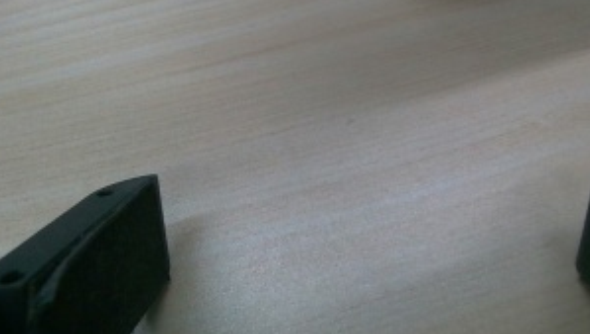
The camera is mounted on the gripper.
Is the point at (x=393, y=182) less than 8 inches away from where the picture was taken? (Y/N)
Y.
Please tell me the depth of the point at (x=342, y=135) as seen from the camera. (Unit: inches)
The picture puts the point at (x=342, y=135) at a depth of 4.7 inches.
What is the distance between the camera and the point at (x=131, y=109) (inches)?
Judging by eye, the point at (x=131, y=109) is 5.0 inches from the camera.
The point at (x=543, y=168) and the point at (x=107, y=40): how much farther off is the second one (inches)?
Relative to the point at (x=543, y=168), the point at (x=107, y=40) is further back by 1.1 inches.
I need the actual distance from the point at (x=543, y=168) to the point at (x=107, y=40), not the on-screen one. (Unit: inches)
As the crow flies, the point at (x=543, y=168) to the point at (x=107, y=40) is 5.3 inches.
Where along the depth axis is the point at (x=295, y=137), counting from the camera (inches)?
The picture puts the point at (x=295, y=137) at a depth of 4.7 inches.
For this image, is the point at (x=225, y=46) less than 3 inches away from the camera? (Y/N)
N.
